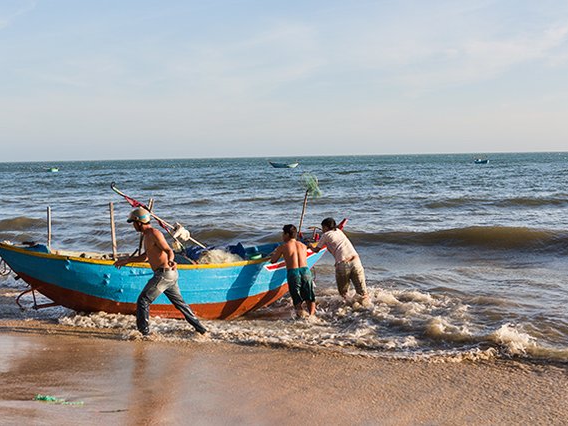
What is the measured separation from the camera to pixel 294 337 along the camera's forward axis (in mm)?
7094

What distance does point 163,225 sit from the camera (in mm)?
8108

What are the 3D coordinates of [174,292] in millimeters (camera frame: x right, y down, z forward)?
(-1243, 902, 6932)

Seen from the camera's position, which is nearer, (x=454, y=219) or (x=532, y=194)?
(x=454, y=219)

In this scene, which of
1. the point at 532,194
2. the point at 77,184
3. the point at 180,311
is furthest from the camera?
the point at 77,184

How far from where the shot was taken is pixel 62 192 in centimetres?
3626

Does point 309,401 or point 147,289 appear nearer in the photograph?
point 309,401

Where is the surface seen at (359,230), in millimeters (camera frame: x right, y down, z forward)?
(2069, 480, 16860)

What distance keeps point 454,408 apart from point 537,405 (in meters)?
0.70

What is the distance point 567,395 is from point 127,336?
447 cm

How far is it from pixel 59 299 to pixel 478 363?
497 centimetres

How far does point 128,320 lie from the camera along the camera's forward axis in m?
7.59

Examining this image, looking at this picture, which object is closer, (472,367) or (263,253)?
(472,367)

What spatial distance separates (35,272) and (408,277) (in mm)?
6519

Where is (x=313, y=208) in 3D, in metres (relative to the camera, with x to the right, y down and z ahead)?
(1.13, -0.17, 23.64)

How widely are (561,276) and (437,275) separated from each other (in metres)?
2.18

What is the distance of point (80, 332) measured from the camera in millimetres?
7142

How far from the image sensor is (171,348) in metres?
6.46

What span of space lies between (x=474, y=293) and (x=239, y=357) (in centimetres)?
496

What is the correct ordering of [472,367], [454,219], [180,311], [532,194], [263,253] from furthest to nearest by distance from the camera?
[532,194] → [454,219] → [263,253] → [180,311] → [472,367]

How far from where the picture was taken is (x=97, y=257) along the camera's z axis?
8742mm

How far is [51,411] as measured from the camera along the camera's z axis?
4.40 m

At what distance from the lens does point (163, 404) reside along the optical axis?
466 centimetres
